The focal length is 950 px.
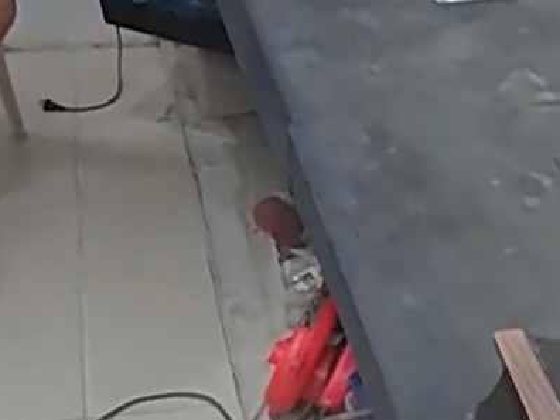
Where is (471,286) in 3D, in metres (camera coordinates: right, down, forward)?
(0.118, 0.047, 0.579)

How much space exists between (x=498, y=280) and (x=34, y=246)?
4.030 feet

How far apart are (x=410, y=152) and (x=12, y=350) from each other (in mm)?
1221

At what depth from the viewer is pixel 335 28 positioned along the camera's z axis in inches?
32.56

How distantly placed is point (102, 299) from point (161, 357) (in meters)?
0.149

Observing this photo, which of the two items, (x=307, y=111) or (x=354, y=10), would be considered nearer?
(x=307, y=111)

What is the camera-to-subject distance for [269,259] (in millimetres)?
1644

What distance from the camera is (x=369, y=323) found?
562 mm

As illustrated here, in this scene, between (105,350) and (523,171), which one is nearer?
(523,171)

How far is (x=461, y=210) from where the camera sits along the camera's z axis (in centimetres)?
63.8

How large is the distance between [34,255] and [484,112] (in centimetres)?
111.8

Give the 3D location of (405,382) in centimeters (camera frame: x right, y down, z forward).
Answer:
(7.0, 9.6, 52.4)

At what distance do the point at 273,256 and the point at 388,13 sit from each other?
82.4 cm

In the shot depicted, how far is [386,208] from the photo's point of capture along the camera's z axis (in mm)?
635

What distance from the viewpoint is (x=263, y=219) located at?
5.545ft

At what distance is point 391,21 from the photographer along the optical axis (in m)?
0.849

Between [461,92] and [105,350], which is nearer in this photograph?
[461,92]

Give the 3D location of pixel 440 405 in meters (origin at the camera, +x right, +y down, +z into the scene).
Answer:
(0.087, 0.105, 0.506)

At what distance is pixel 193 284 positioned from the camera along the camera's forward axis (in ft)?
5.795

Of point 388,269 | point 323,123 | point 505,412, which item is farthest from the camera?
point 323,123

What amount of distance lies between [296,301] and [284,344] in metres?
0.156

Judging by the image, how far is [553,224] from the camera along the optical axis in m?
0.638

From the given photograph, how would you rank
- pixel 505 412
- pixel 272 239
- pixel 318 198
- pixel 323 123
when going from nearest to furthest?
pixel 505 412, pixel 318 198, pixel 323 123, pixel 272 239
